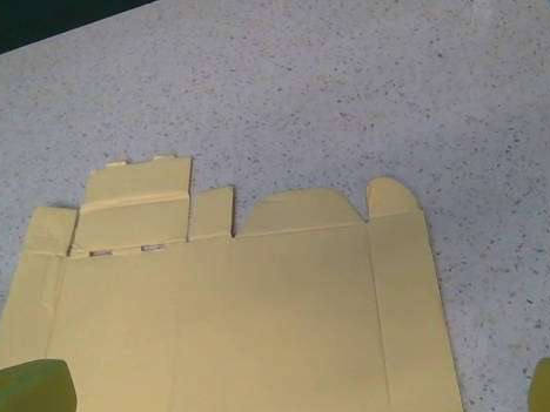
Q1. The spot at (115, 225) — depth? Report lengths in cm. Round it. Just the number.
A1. 39

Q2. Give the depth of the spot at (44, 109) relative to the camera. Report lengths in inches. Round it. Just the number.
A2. 19

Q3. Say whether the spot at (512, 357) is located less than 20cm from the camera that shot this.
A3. nope

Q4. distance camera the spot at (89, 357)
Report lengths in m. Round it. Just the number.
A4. 0.33

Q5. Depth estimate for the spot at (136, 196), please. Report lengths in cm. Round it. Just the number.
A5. 40

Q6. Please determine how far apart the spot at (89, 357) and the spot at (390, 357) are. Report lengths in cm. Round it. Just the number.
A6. 21

